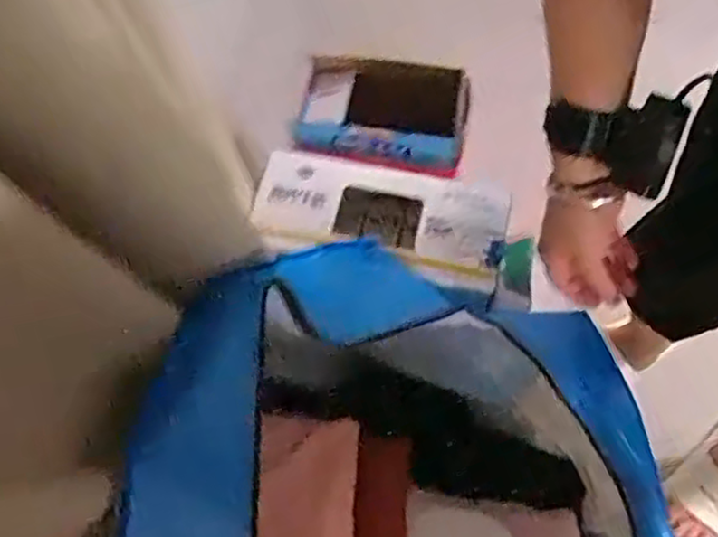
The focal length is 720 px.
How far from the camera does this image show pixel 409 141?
34.39 inches

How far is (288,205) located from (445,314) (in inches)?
8.67

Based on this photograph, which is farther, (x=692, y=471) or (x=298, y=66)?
(x=692, y=471)

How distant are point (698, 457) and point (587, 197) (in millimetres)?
666

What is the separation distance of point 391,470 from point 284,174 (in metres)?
0.378

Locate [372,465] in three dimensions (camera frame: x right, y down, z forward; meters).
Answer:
(0.017, 0.235, 0.881)

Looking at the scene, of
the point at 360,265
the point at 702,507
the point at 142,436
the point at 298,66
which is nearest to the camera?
the point at 142,436

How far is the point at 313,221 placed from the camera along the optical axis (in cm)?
84.2

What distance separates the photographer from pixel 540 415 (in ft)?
2.806

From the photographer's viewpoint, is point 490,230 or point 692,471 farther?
point 692,471

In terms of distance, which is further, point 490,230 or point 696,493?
point 696,493

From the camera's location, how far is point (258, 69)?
31.86 inches

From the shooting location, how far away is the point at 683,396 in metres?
1.022

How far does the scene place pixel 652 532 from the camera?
65.8cm

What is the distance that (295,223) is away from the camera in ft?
2.748

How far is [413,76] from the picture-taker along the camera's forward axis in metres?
0.878

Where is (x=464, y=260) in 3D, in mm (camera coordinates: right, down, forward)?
(118, -9, 801)

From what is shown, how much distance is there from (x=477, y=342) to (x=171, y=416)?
0.350 meters

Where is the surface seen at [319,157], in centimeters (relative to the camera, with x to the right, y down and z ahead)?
(-4.7, -13.3, 85.4)

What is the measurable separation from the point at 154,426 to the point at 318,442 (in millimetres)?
230

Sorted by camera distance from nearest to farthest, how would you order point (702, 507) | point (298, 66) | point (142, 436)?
point (142, 436), point (298, 66), point (702, 507)

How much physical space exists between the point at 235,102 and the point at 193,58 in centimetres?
11.2

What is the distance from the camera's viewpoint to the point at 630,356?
1.001 meters
